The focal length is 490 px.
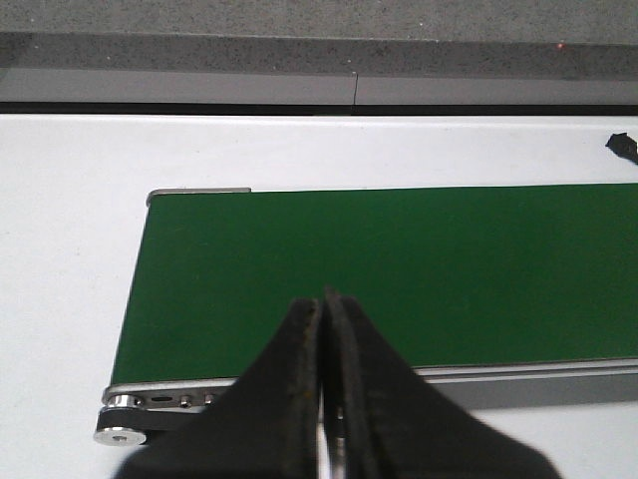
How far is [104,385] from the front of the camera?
0.350 meters

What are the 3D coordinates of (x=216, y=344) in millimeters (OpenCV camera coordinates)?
(-63, 78, 299)

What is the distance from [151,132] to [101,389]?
284 millimetres

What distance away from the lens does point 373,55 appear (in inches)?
19.98

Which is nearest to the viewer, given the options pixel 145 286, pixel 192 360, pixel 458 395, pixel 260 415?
pixel 260 415

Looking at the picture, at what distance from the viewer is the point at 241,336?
0.303 metres

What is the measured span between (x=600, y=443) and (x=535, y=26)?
1.328 ft

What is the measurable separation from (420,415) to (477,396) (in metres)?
0.321

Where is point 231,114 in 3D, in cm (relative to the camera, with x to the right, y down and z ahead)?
(-10.1, -11.8, 56.3)

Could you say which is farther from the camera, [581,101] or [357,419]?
[581,101]

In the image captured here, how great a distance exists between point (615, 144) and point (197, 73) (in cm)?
45.9

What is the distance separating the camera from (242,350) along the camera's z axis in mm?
297

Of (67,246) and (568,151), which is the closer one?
(67,246)

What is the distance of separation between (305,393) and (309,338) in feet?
0.067

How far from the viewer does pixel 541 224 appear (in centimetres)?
37.5

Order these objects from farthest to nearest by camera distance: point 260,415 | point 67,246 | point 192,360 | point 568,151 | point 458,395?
point 568,151
point 67,246
point 458,395
point 192,360
point 260,415

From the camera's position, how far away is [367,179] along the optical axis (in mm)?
500

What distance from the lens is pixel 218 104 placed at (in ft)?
1.834

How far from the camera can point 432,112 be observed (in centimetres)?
57.6

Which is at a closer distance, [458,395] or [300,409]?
[300,409]

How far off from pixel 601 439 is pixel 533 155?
0.971 feet

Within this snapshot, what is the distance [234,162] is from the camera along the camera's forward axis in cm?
50.8

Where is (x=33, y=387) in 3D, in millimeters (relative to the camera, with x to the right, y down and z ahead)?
(-201, 119, 346)
